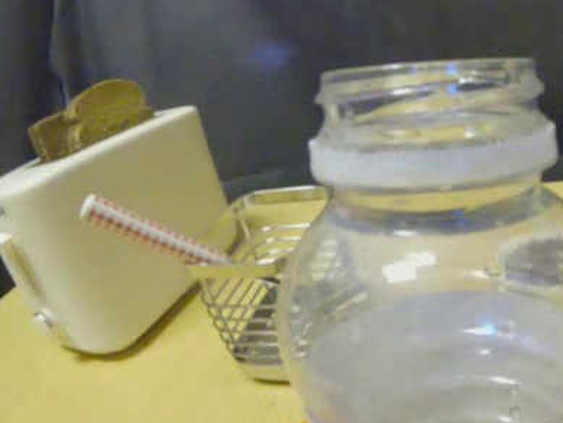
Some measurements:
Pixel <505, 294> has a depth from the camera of 0.07 m.
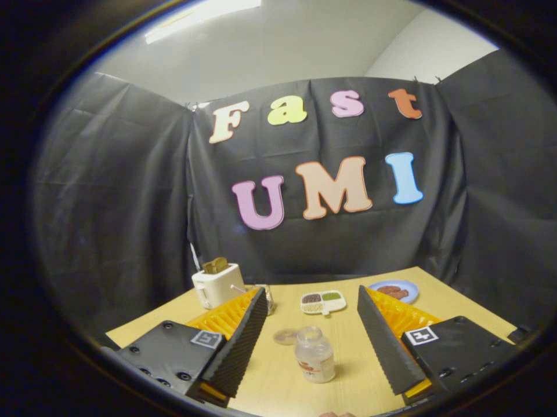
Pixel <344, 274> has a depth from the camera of 0.88 m.
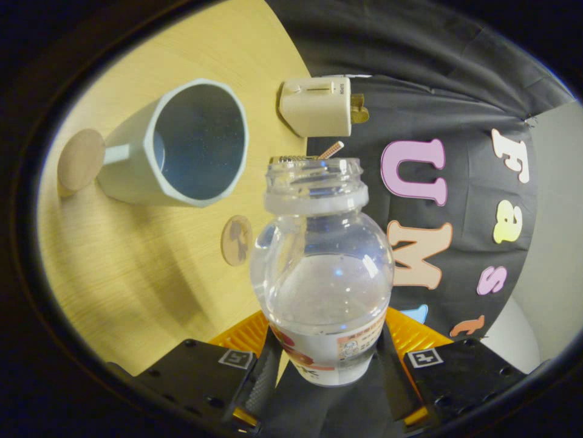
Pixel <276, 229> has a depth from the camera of 0.09 m.
